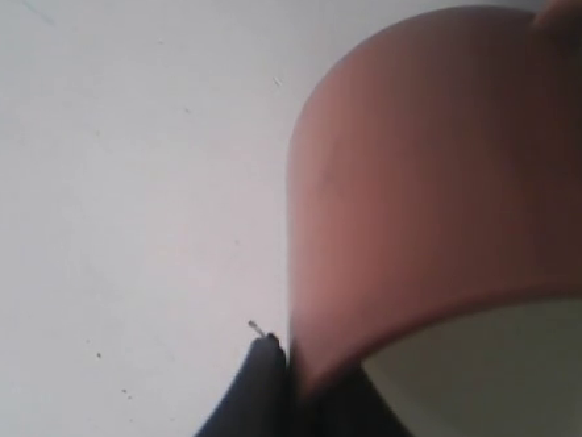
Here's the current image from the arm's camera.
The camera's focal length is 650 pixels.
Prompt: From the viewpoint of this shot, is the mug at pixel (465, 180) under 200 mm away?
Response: Yes.

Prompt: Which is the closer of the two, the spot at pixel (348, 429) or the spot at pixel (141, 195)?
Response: spot at pixel (348, 429)

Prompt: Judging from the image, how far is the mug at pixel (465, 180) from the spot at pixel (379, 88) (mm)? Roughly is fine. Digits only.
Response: 30

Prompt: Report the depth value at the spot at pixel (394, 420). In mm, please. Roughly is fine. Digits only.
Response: 86

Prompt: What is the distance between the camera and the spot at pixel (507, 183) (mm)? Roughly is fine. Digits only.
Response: 94

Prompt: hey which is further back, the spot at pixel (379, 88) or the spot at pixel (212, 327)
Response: spot at pixel (212, 327)

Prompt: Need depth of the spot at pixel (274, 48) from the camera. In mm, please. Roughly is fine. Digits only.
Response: 204

